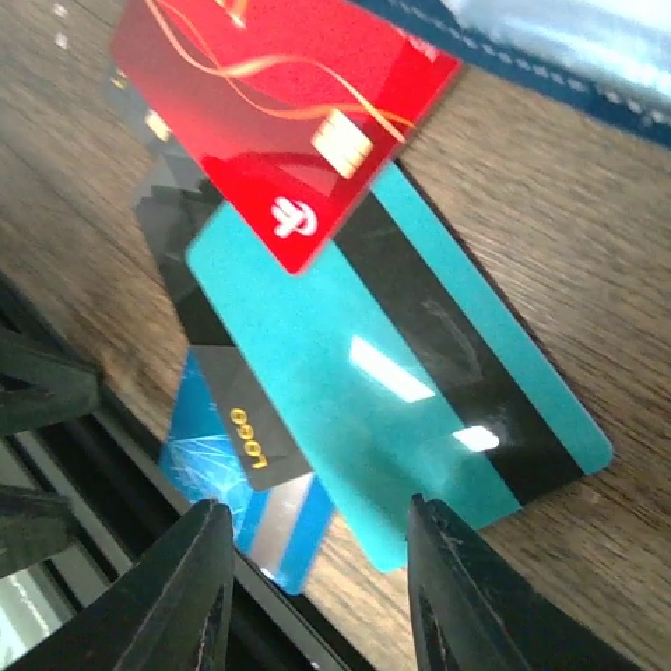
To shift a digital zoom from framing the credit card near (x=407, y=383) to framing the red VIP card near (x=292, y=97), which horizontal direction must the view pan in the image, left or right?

Left.

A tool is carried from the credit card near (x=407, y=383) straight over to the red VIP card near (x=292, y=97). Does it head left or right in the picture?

Left.

